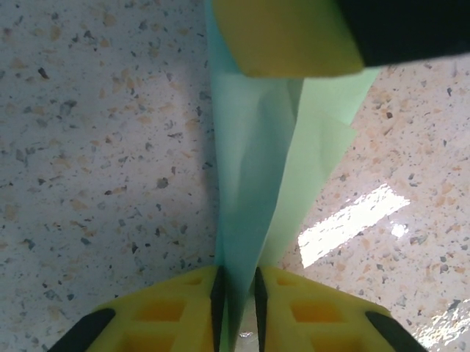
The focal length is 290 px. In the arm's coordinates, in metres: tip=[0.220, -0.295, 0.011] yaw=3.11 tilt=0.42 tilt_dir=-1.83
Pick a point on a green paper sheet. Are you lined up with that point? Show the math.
Green paper sheet: pixel (284, 133)
Going straight down, the gripper lands at: (238, 280)
Error right in the image: about 0.014 m
Error up in the image: about 0.046 m
Image right, in the arm's axes = (cos(yaw), sin(yaw)) = (cos(3.11), sin(3.11)) = (-1.000, 0.032)
Image up, in the arm's axes = (-sin(yaw), cos(yaw)) = (-0.032, -1.000)
Move = error right * image right + error up * image up = 0.014 * (-1.000, 0.032) + 0.046 * (-0.032, -1.000) = (-0.015, -0.046) m
New position = tip + move = (0.220, -0.295) + (-0.015, -0.046) = (0.205, -0.341) m
Distance to move = sqrt((-0.015)^2 + (-0.046)^2) = 0.048 m
Lined up (within 0.02 m)? 0.048 >= 0.02, so no
